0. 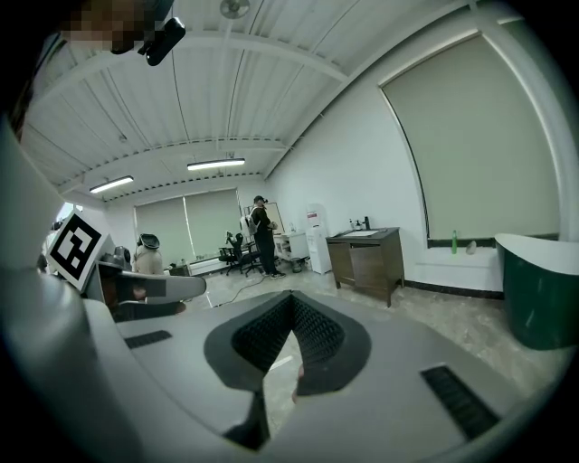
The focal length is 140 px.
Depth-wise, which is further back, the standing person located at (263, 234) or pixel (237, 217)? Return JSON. {"result": "pixel (237, 217)"}
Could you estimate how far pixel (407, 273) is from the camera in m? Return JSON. {"result_m": 1.31}
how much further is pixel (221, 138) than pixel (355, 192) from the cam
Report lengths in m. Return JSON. {"result_m": 0.38}
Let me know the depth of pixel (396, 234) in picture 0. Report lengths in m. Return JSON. {"result_m": 1.32}
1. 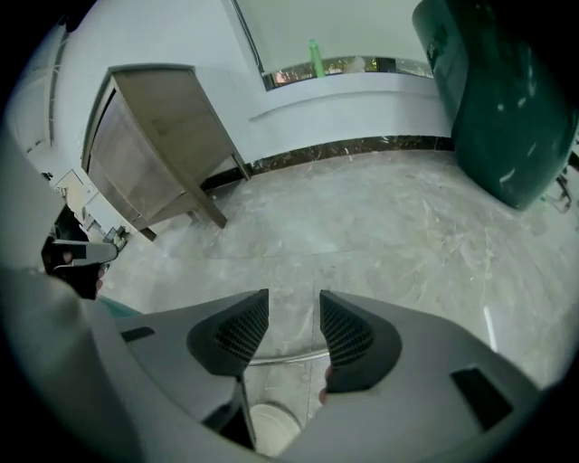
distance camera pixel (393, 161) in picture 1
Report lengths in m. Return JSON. {"result_m": 0.58}
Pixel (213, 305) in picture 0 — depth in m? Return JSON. {"result_m": 1.88}
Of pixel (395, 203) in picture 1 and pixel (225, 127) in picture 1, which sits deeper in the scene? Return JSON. {"result": "pixel (225, 127) in picture 1"}
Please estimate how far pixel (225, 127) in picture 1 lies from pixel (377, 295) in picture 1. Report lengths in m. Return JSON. {"result_m": 0.99}
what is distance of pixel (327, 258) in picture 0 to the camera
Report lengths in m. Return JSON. {"result_m": 2.45}
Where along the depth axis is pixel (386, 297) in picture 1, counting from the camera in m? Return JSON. {"result_m": 0.24}
